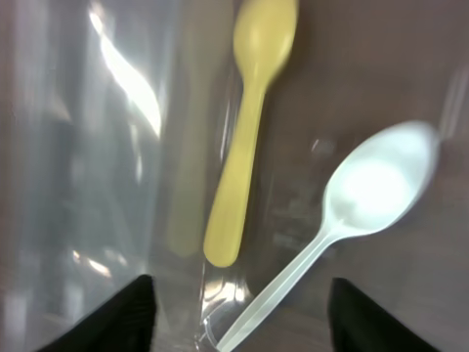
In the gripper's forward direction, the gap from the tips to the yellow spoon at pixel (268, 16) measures 106 mm.
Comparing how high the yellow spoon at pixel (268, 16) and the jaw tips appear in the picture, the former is higher.
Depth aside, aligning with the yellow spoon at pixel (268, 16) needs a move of 12 mm right and 78 mm up.
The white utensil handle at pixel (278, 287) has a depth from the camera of 177 mm.
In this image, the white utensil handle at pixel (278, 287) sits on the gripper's right.
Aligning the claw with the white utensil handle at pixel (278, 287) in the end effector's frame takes 20 mm right and 60 mm down.
